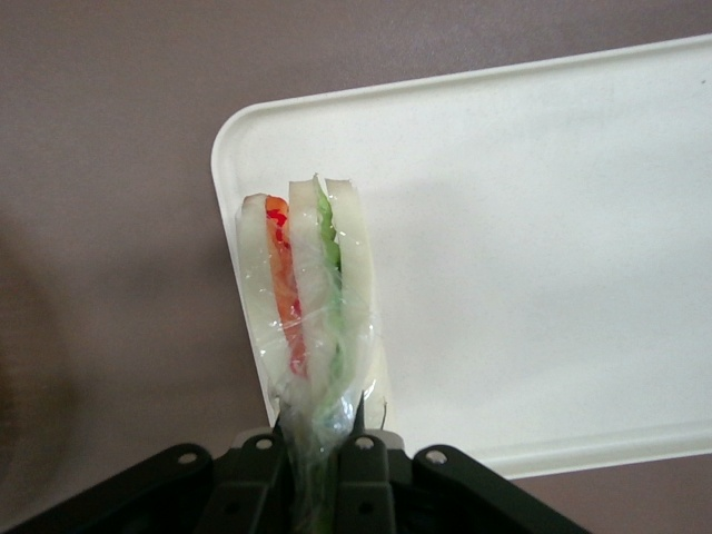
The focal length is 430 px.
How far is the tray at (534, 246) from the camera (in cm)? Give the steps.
True size ≈ 27.2 cm
Opposite edges: (457, 74), (519, 477)
Size in the image = √((519 − 457)² + (477 − 74)²) = 408 px
Distance from the camera = focal length × true size ÷ size in the image = 430 × 27.2 ÷ 408 = 28.7 cm
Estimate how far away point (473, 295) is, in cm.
27.3
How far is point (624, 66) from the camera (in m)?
0.239
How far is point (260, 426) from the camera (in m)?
0.299
